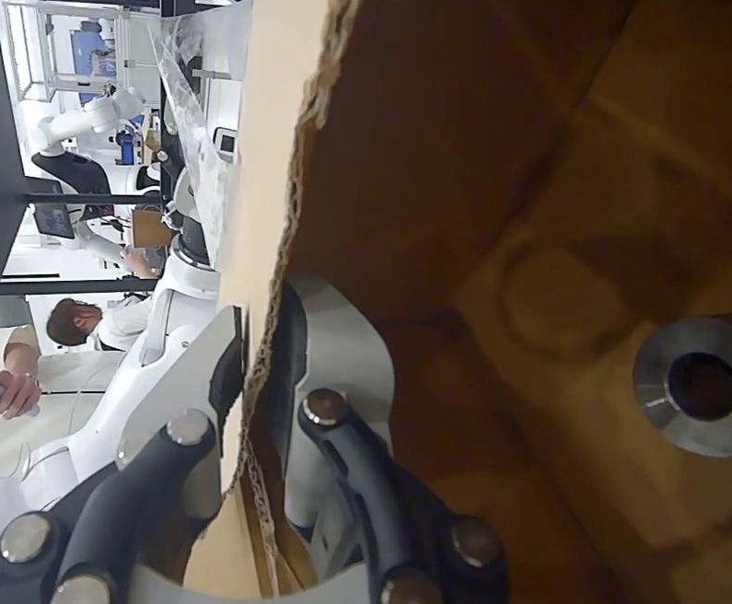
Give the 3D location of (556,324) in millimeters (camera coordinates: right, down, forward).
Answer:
(86, 13, 226)

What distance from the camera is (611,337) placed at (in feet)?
0.681

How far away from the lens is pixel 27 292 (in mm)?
682

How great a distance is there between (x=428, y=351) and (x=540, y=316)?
5.8 centimetres

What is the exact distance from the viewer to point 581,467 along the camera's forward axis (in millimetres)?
219

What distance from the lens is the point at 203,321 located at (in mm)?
391

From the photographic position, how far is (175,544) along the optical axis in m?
0.072

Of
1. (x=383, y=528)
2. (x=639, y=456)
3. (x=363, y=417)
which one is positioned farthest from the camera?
(x=639, y=456)

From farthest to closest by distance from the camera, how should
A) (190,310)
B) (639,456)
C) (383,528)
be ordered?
(190,310), (639,456), (383,528)

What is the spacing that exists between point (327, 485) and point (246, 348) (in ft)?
0.136

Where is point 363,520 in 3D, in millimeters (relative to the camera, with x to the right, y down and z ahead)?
(-1, 33, 68)

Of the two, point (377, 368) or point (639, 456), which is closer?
point (377, 368)

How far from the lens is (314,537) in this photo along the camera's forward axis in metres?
0.084

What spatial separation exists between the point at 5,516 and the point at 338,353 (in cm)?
56.8

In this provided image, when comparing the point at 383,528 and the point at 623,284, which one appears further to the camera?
the point at 623,284

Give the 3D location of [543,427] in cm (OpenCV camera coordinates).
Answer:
(8.3, 6.3, 23.4)

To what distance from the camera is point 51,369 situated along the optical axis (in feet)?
2.711

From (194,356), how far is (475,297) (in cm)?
18.9

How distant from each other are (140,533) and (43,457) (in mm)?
585

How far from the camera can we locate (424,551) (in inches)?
2.68

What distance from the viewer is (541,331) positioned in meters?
0.233

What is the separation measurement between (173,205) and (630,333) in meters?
0.323
